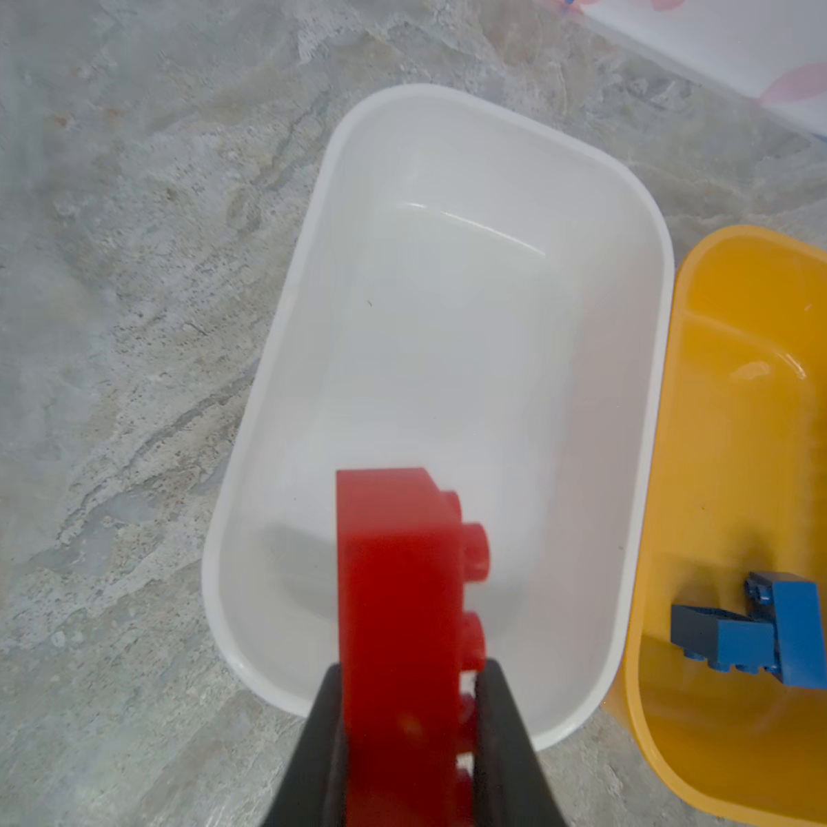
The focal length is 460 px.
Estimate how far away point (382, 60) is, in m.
0.28
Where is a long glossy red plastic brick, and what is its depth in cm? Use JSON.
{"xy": [411, 555], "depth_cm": 7.1}
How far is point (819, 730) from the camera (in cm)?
23.9
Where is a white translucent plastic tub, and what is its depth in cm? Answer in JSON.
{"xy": [466, 342], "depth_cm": 25.5}
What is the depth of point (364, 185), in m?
0.24
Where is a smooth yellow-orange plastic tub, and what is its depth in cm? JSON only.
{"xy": [806, 420], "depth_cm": 28.9}
